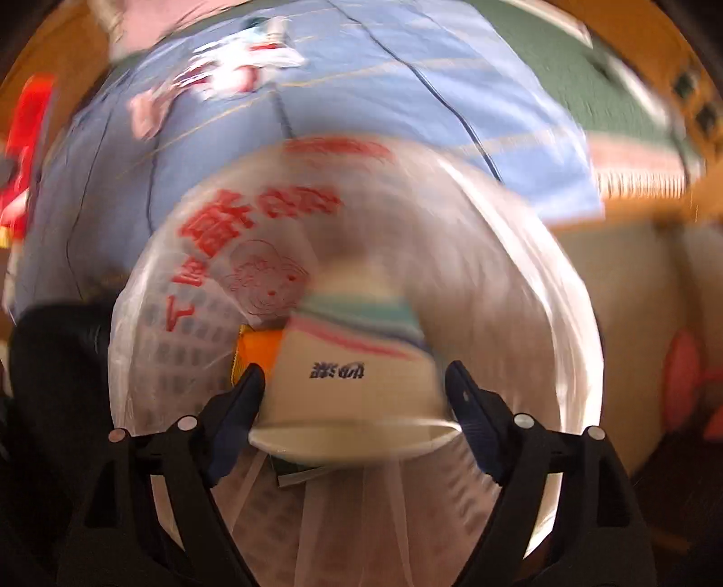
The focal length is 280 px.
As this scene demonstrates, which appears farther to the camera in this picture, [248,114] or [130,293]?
[248,114]

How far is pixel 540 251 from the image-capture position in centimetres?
10.8

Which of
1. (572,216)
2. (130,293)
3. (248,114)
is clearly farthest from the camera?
(248,114)

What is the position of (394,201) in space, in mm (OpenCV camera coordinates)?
(21, -52, 150)

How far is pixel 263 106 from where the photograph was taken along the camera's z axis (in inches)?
9.45

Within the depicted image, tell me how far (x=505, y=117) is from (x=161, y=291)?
0.351 meters

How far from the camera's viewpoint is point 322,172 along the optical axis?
0.144 m

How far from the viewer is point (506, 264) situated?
13.0cm

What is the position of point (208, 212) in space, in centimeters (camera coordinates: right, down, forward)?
(-8.9, -4.8, 14.5)

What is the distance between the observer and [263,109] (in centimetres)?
23.8

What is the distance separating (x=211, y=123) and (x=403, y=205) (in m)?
0.259

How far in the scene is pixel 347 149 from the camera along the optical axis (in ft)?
0.437

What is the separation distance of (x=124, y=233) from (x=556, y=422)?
0.389 meters

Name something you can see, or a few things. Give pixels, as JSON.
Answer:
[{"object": "white paper cup", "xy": [356, 388]}, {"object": "clear plastic bag", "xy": [497, 289]}, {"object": "orange wrapper", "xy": [257, 350]}]

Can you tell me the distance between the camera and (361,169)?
0.139 m

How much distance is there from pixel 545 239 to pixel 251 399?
0.141m

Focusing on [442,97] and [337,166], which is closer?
[337,166]

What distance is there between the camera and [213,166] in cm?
22.2
